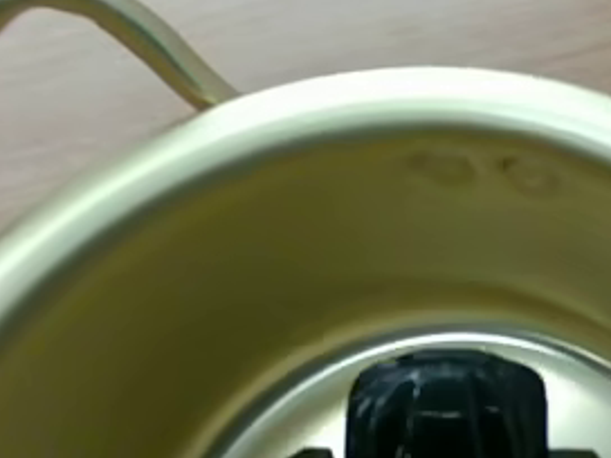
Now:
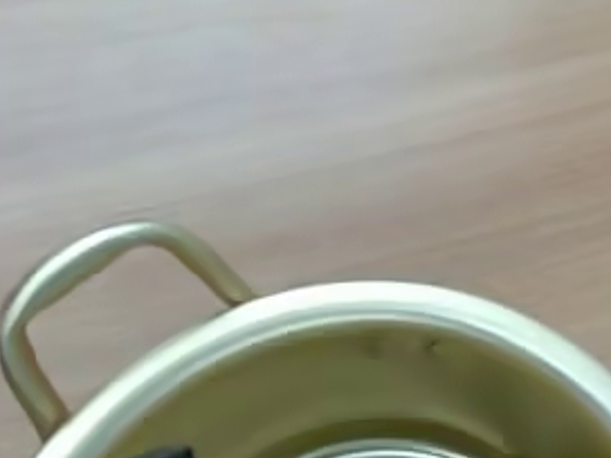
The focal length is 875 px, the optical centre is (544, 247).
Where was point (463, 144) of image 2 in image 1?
out of view
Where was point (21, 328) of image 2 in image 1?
out of view
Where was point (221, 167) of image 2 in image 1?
out of view
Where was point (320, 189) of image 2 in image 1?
out of view
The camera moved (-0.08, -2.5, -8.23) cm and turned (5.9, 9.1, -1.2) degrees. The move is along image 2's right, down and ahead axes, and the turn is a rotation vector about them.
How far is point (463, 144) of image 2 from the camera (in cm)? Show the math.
Same point in image 1: out of view, so can't triangulate
Depth by eye ≈ 33.7 cm
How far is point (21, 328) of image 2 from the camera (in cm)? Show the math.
Same point in image 1: out of view, so can't triangulate
Depth by eye ≈ 19.0 cm
